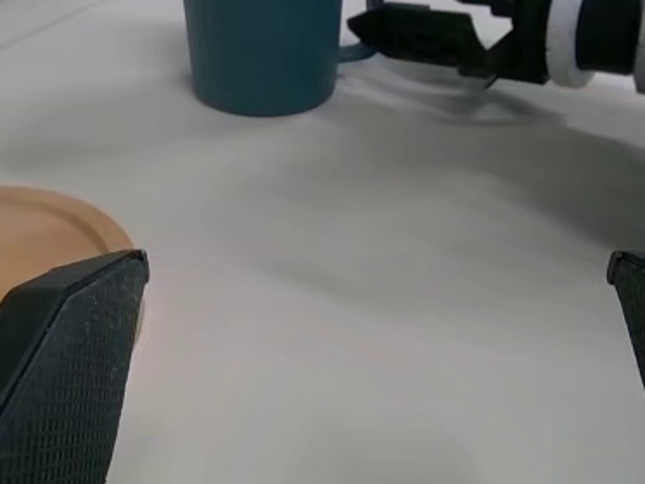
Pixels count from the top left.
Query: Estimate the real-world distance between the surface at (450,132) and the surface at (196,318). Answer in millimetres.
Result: 169mm
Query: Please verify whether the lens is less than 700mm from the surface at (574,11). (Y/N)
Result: Y
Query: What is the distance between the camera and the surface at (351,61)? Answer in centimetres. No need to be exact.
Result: 36cm
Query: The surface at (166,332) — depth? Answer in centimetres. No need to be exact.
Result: 21cm
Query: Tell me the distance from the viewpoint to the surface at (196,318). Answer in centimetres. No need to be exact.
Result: 21cm
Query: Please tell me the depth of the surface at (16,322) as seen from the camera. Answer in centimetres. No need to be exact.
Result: 7cm
